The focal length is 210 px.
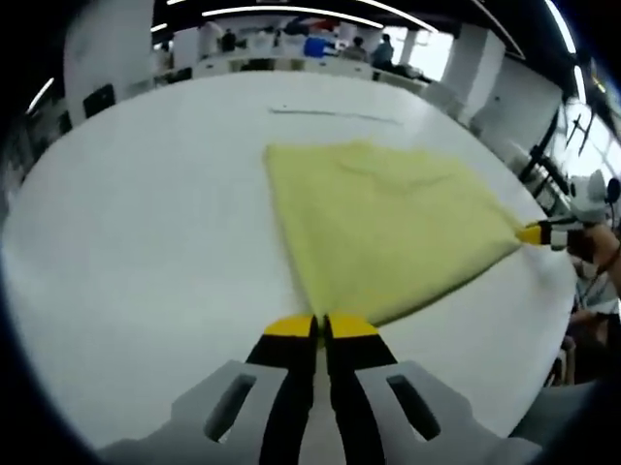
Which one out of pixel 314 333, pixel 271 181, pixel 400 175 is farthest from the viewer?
pixel 400 175

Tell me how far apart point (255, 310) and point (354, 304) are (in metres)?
0.064

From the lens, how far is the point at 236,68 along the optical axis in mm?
1664

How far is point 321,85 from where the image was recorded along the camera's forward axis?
543 mm

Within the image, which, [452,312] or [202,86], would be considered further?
[202,86]

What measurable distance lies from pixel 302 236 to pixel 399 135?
31.4cm

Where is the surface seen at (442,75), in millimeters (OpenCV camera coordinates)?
(2767, -3375, 2961)

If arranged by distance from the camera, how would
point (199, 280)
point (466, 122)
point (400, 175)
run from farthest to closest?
1. point (466, 122)
2. point (400, 175)
3. point (199, 280)

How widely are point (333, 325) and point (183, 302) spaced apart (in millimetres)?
102

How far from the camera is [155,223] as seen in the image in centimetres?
15.0

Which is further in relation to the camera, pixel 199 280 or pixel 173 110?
pixel 173 110

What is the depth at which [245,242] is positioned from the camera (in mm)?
154

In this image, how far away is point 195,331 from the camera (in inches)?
4.10

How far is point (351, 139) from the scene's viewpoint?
0.294 m

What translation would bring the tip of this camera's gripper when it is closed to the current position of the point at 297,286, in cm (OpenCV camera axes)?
(-1.1, -1.0, 1.3)

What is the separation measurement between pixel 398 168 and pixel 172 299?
0.279m

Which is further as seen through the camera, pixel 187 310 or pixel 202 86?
pixel 202 86

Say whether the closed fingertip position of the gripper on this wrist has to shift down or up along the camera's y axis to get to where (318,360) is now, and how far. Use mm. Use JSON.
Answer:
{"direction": "down", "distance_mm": 30}

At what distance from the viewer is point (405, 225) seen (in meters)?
0.178

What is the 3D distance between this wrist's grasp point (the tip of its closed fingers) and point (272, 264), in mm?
44

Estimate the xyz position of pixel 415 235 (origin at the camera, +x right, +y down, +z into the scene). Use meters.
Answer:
(0.088, 0.007, 0.171)

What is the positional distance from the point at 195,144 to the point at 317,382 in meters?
0.307

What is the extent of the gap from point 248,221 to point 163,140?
0.250 metres

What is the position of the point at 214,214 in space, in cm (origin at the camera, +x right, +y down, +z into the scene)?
(-9.1, -1.2, 16.7)

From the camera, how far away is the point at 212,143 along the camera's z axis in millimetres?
243

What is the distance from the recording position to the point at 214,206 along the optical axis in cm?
17.3

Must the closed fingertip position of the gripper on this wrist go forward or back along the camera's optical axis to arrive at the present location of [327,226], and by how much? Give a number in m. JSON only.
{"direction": "forward", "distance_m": 0.042}
